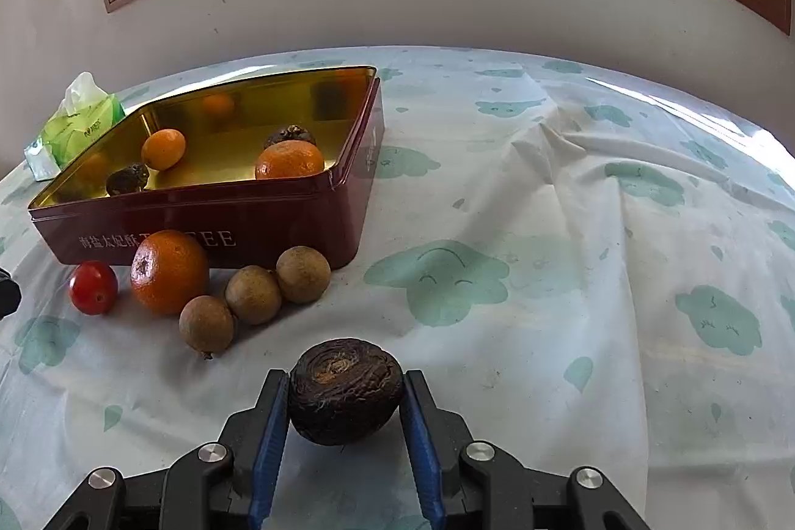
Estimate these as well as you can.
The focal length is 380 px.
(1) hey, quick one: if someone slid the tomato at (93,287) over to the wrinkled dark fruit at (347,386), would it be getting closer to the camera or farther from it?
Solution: closer
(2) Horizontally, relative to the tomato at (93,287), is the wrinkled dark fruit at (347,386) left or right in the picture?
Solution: right
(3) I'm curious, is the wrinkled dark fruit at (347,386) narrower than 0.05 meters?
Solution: Yes
